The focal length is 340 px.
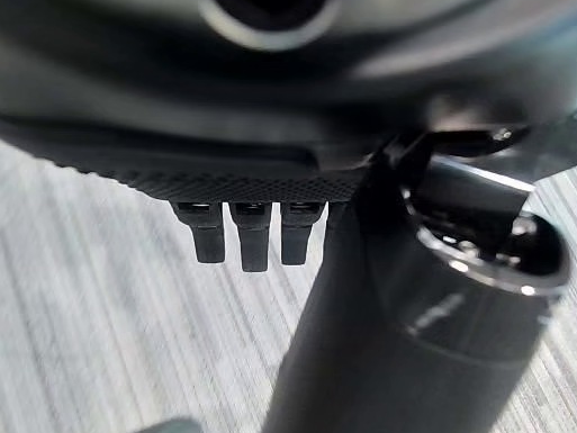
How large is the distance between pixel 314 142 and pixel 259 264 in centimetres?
11.0

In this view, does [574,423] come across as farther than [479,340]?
Yes

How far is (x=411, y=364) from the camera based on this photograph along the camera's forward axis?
6.1 cm

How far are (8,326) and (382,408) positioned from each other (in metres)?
0.64

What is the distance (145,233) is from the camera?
587 mm

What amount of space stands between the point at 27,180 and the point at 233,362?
0.46 m

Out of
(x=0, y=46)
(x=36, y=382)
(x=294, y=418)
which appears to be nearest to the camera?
(x=0, y=46)

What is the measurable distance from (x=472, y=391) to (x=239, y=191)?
0.07 metres

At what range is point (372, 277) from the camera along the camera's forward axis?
63mm

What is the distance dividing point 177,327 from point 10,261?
0.28 m

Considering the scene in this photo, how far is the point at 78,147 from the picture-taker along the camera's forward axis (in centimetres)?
6.1

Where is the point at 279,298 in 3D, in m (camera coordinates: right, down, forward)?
(-0.016, 0.149, 0.609)

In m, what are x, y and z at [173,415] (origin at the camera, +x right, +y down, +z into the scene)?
(-0.181, 0.314, 0.518)

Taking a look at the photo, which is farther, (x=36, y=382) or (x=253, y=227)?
(x=36, y=382)

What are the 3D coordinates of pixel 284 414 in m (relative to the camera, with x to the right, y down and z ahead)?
(-0.001, 0.051, 0.084)

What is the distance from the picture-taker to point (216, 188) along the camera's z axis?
86 mm

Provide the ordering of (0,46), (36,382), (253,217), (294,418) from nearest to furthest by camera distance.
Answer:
(0,46), (294,418), (253,217), (36,382)

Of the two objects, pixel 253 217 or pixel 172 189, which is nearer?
pixel 172 189

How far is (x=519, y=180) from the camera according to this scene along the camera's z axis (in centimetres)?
6.2

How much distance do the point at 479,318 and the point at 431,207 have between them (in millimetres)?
21

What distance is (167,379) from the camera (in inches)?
21.09

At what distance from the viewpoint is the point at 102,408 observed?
50.5cm

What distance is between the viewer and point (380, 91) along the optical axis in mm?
54
